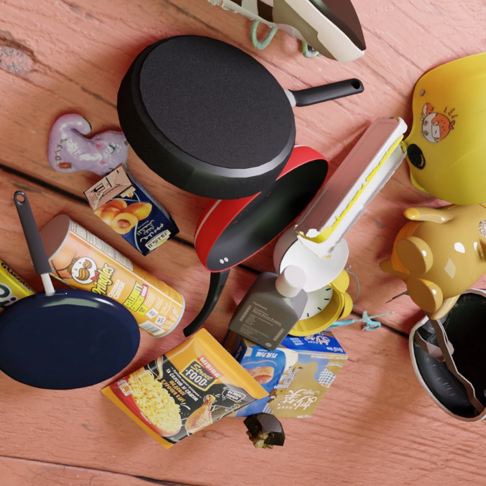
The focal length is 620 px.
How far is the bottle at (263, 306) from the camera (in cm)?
91.4
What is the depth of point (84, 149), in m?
0.72
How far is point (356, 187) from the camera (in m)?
0.81
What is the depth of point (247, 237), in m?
0.82
